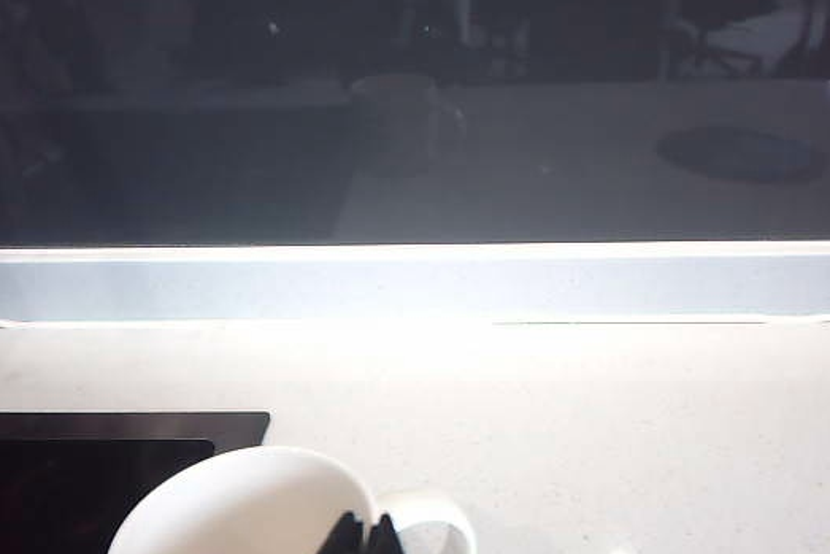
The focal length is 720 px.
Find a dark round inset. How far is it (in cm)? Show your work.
Location: (733, 154)
Opposite edges: (659, 145), (826, 164)
Apparent span = √((826 - 659)² + (164 - 145)²) = 168 px
Real span ≈ 11.5 cm
Depth = focal length · real span / apparent span = 720 · 11.5 / 168 = 49.3 cm
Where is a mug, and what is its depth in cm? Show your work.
Location: (402, 111)
Opposite edges: (359, 131), (462, 113)
Apparent span = √((462 - 359)² + (131 - 113)²) = 105 px
Real span ≈ 7.1 cm
Depth = focal length · real span / apparent span = 720 · 7.1 / 105 = 48.7 cm
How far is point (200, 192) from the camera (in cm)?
51.2
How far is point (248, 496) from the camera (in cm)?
26.8
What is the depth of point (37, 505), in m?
0.367
